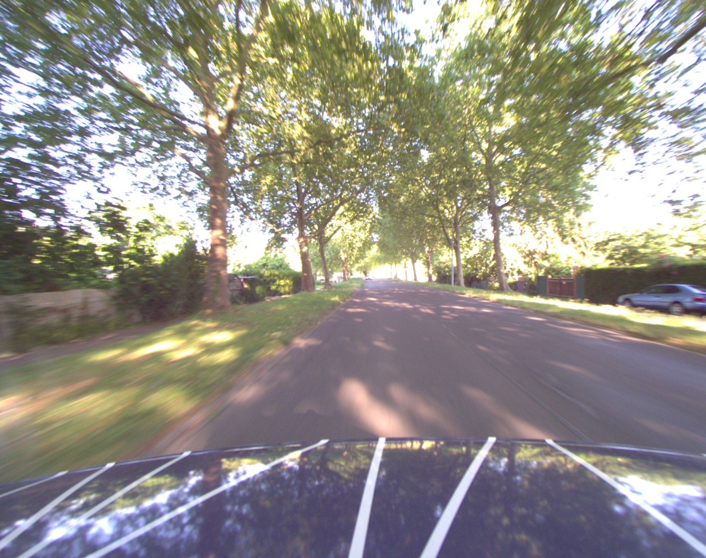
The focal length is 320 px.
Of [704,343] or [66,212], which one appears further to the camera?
[66,212]

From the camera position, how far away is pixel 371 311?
14.0 meters

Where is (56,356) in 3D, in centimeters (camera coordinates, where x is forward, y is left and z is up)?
(1018, 836, -220)

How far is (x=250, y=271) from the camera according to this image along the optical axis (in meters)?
35.9

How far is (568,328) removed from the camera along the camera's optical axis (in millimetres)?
8635

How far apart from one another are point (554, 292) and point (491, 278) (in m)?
13.8

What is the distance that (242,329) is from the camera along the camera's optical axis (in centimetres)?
951

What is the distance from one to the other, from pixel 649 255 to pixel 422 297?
1332 centimetres

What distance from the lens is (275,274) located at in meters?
35.9

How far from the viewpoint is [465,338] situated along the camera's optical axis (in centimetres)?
800

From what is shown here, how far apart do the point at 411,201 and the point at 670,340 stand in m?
31.3

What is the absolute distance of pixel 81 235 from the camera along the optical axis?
15.4m

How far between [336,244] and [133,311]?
47353 millimetres

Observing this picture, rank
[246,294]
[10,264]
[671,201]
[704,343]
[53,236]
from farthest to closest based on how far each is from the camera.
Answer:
[246,294], [53,236], [10,264], [671,201], [704,343]

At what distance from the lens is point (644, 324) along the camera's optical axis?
8.54 m

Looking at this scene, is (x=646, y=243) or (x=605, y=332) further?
(x=646, y=243)

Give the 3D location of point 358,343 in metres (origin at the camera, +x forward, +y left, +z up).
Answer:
(7.83, -0.20, -1.53)

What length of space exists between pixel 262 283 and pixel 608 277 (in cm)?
2726

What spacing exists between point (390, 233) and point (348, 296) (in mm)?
31058

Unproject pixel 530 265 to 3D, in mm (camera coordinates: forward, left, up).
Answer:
(31564, -18343, 1344)

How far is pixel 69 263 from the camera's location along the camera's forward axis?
16.4 m

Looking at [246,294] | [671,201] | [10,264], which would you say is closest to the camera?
[671,201]

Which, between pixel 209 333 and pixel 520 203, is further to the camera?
pixel 520 203
